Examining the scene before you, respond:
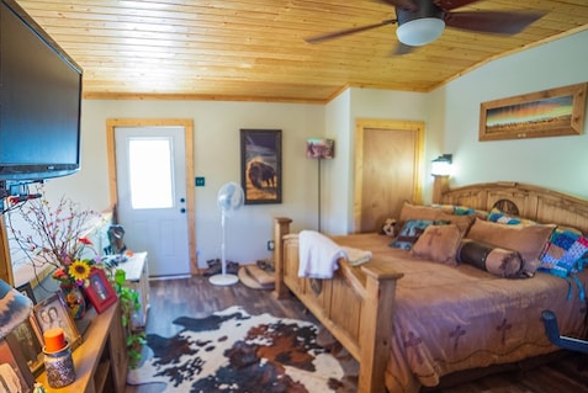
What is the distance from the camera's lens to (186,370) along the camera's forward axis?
2.11 m

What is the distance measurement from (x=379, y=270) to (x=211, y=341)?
1.55 metres

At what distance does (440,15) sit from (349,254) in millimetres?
1496

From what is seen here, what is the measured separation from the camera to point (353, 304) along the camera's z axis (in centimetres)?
212

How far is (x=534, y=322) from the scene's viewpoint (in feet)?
7.34

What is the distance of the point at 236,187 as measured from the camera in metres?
3.52

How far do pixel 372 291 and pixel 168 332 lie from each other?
187cm

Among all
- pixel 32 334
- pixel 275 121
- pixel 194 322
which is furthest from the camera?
pixel 275 121

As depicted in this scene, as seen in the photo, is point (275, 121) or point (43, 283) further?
point (275, 121)

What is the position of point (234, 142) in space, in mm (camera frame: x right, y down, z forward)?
(-816, -724, 4004)

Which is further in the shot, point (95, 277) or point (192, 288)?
point (192, 288)

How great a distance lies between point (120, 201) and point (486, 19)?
3.87 m

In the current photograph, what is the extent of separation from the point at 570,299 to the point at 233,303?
107 inches

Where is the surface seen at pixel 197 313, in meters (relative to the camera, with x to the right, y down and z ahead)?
(-0.97, 1.16, 2.92)

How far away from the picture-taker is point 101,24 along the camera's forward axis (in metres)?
2.16

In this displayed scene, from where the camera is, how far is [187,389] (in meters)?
1.94

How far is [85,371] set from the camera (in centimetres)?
114

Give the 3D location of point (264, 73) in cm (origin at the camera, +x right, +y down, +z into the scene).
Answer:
(-35, -134, 330)

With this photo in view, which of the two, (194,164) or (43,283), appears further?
(194,164)

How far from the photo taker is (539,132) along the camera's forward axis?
2.97m

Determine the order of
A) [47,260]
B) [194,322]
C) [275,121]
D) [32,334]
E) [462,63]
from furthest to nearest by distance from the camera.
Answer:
1. [275,121]
2. [462,63]
3. [194,322]
4. [47,260]
5. [32,334]

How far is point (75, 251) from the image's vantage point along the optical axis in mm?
1529

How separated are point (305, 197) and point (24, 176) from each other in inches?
141
